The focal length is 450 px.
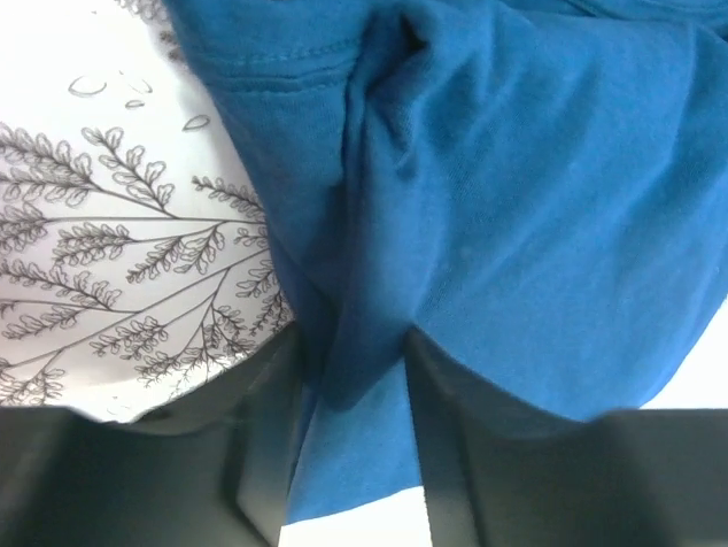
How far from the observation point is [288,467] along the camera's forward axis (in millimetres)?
116

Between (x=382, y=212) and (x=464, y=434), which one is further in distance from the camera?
(x=382, y=212)

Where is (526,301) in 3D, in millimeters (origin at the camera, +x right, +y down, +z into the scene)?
(58, 10, 161)

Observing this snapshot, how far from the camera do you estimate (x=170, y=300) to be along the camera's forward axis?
0.12 m

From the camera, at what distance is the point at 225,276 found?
0.412 feet

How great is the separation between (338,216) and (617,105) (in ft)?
0.29

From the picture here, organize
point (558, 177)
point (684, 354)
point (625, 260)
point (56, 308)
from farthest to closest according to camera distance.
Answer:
point (684, 354), point (625, 260), point (558, 177), point (56, 308)

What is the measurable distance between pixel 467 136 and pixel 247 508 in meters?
0.10

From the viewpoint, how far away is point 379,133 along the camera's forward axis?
10.4 cm

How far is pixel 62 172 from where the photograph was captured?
0.306ft

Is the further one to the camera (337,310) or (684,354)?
(684,354)

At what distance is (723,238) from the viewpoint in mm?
194

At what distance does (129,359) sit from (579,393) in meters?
0.19

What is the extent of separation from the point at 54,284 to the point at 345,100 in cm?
8.1

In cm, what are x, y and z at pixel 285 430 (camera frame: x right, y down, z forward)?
(-1.9, 3.8, 10.9)

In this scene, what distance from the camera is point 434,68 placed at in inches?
3.88

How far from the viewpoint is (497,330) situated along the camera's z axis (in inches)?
6.39

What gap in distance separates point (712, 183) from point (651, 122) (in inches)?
1.85

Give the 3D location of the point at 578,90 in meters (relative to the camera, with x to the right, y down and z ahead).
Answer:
(0.058, -0.049, 0.122)

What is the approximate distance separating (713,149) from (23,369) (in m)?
0.23

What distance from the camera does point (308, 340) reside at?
13.7 cm

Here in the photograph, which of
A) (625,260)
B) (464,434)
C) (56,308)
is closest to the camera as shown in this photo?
(464,434)

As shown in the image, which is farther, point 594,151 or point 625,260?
point 625,260
